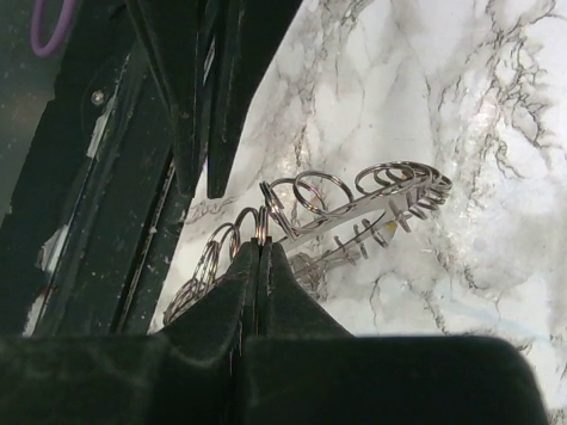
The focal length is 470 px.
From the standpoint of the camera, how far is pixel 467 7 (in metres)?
0.330

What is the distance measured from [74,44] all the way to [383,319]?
33.7cm

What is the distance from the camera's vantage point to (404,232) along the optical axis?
12.54 inches

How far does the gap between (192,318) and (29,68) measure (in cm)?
40.1

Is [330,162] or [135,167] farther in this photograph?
[135,167]

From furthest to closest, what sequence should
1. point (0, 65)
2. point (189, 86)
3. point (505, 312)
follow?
point (0, 65) → point (505, 312) → point (189, 86)

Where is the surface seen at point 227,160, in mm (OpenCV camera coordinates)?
(-17, -16, 146)

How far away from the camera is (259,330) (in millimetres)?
86

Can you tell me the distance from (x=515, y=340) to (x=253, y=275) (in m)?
0.245

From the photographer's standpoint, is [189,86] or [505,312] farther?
[505,312]

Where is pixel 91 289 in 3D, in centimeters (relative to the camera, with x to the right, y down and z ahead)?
(-14.8, 5.9, 36.3)

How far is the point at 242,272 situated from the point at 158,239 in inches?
10.22

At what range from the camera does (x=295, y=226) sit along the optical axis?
13.28 inches

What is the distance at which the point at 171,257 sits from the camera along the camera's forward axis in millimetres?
357

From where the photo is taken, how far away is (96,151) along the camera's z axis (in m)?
0.375

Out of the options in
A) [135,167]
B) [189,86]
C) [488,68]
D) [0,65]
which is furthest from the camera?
[0,65]

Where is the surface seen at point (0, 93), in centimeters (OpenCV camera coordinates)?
(-24.9, -10.5, 40.4)

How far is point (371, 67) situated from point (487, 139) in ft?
0.315

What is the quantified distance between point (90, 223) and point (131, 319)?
0.082 m

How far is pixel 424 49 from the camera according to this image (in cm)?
33.3

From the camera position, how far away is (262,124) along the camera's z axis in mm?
351

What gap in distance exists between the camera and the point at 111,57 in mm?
384

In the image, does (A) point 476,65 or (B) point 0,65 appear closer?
(A) point 476,65
